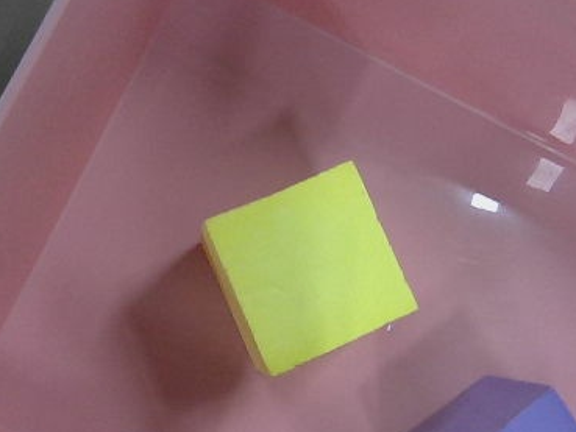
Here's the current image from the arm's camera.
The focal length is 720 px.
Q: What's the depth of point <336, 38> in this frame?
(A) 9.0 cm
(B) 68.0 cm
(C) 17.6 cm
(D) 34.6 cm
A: D
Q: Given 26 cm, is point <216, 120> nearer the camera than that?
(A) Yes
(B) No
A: B
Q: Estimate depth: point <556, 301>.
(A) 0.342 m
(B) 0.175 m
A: A
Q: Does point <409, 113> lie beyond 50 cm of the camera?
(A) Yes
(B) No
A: B
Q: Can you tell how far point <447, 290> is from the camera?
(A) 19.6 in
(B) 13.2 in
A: B
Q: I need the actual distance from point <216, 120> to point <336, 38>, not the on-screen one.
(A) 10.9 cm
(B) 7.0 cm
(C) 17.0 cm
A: B
